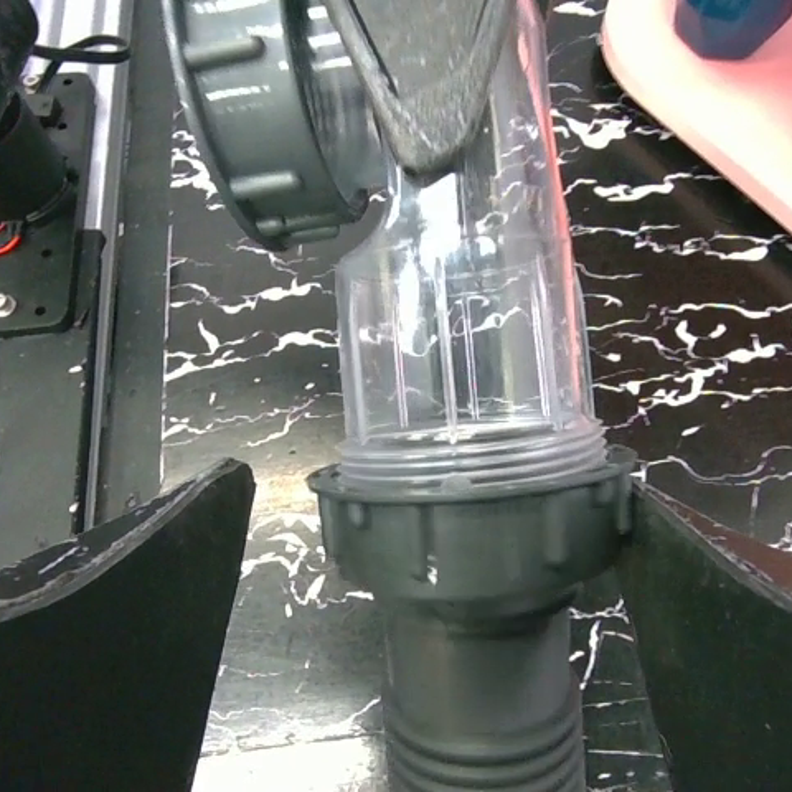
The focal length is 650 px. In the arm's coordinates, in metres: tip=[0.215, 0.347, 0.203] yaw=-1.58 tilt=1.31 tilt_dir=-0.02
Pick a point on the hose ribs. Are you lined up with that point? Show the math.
Hose ribs: at (471, 751)
Where the gripper would land if it went straight down: (419, 487)
Error right in the picture ≈ 0.010 m
Error up in the picture ≈ -0.055 m
Picture right, in the arm's axes = (cos(yaw), sin(yaw)) = (cos(-1.58), sin(-1.58)) = (-0.009, -1.000)
Picture up, in the arm's axes = (-sin(yaw), cos(yaw)) = (1.000, -0.009)
Move = error right × picture right + error up × picture up = 0.010 × (-0.009, -1.000) + (-0.055) × (1.000, -0.009) = (-0.055, -0.010) m
Target = tip + move = (0.215, 0.347) + (-0.055, -0.010) = (0.160, 0.337) m
Length of the move = √((-0.055)² + (-0.010)²) = 0.056 m
Lined up (within 0.02 m)? 0.056 ≥ 0.02, so no
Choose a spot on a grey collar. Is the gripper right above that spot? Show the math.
Grey collar: at (462, 553)
Where the gripper would land if it went straight down: (419, 487)
Error right in the picture ≈ 0.006 m
Error up in the picture ≈ -0.022 m
Picture right, in the arm's axes = (cos(yaw), sin(yaw)) = (cos(-1.58), sin(-1.58)) = (-0.009, -1.000)
Picture up, in the arm's axes = (-sin(yaw), cos(yaw)) = (1.000, -0.009)
Move = error right × picture right + error up × picture up = 0.006 × (-0.009, -1.000) + (-0.022) × (1.000, -0.009) = (-0.022, -0.006) m
Target = tip + move = (0.215, 0.347) + (-0.022, -0.006) = (0.193, 0.341) m
Length of the move = √((-0.022)² + (-0.006)²) = 0.023 m
Lined up (within 0.02 m)? 0.023 ≥ 0.02, so no
